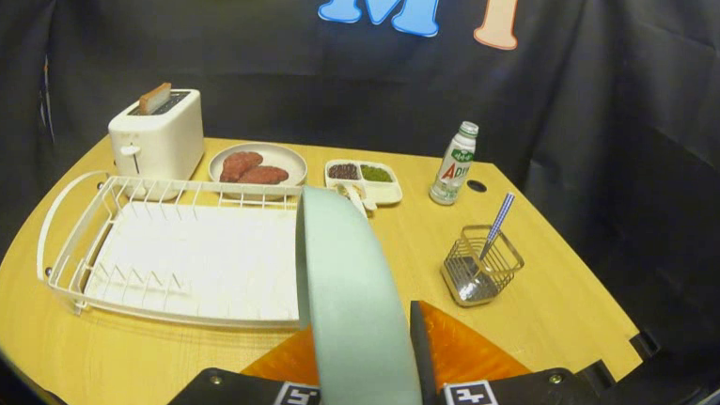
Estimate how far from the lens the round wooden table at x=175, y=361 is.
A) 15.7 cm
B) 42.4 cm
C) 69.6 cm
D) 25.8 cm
D
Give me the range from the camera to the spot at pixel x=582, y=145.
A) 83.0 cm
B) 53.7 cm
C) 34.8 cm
A
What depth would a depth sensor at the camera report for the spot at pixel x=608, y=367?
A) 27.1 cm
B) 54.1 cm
A
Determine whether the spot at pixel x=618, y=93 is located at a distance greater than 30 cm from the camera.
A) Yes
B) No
A
